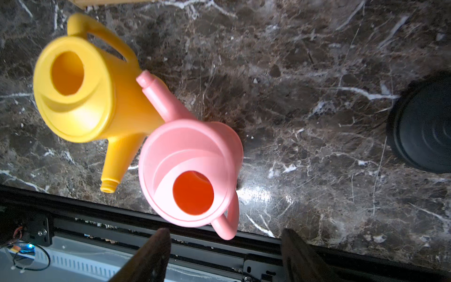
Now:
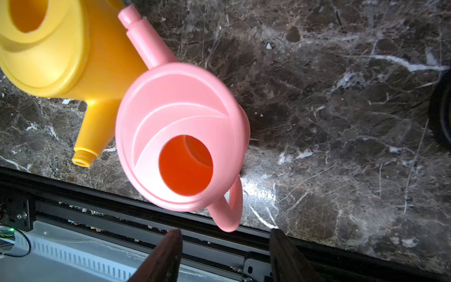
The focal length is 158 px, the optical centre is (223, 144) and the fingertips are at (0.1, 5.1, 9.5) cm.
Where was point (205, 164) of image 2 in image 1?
[207, 187]
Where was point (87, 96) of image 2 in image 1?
[110, 136]
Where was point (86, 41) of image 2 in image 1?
[113, 102]
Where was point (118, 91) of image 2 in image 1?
[135, 128]
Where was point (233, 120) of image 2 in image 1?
[226, 159]
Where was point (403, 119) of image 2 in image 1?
[367, 138]
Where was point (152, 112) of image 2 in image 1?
[168, 156]
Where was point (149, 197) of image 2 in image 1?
[167, 217]
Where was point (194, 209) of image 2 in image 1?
[200, 225]
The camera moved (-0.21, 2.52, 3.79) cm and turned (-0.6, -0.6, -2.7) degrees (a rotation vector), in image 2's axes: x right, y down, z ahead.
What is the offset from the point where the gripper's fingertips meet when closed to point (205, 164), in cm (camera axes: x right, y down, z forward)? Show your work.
Same point in image 1: (207, 187)
Lens distortion: small, but non-square pixels can throw off triangulation
Estimated depth ≈ 13.4 cm
Right of the camera ≈ -1.5 cm
Down from the camera ≈ 1.5 cm
From the fingertips = (right, down, depth) - fingertips = (-1.5, 1.5, 13.4) - (0.1, 5.1, 9.5) = (-1.6, -3.6, 3.9) cm
Between the fingers? no
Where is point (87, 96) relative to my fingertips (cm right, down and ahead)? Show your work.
Same point in image 1: (110, 136)
Lens distortion: small
With the camera's turn undone = (110, 136) rotated by (0.6, 0.6, 2.7) degrees = (113, 129)
Shift in y = 129 - 96 = 33 px
Pixels from centre = 129 - 144 = -15 px
Depth = (focal length · move down - pixels from centre · move ahead) / shift = (158 · 2.52 - (-15) · 3.79) / 33 = (398.16 - (-56.85)) / 33 = 455.01 / 33 = 13.8 cm
Right of the camera ≈ -11.9 cm
Down from the camera ≈ -4.0 cm
From the fingertips = (right, down, depth) - fingertips = (-11.9, -4.0, 13.8) - (0.1, 5.1, 9.5) = (-12.0, -9.1, 4.3) cm
Between the fingers? no
